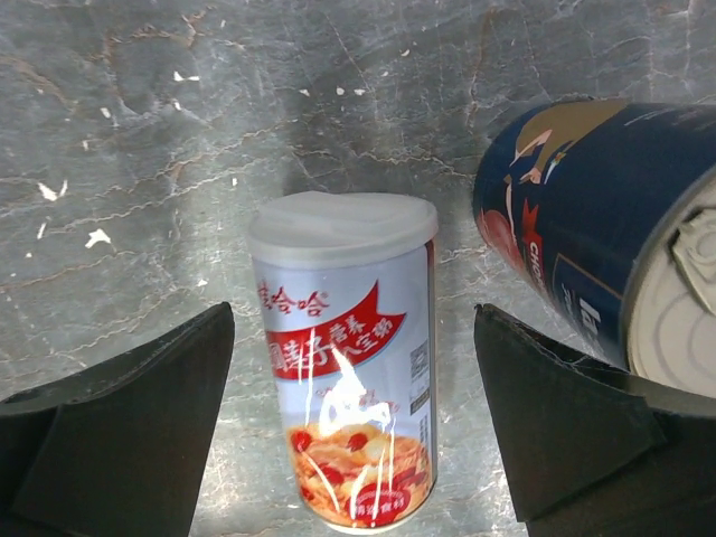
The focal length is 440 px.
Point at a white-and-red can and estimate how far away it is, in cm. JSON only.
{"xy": [344, 262], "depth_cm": 12.8}
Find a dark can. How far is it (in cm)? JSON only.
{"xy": [595, 200], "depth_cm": 10.4}
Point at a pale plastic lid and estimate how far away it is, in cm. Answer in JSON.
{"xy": [307, 229], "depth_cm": 13.5}
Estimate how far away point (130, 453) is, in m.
0.082
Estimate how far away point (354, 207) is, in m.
0.148
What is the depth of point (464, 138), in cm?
17.8
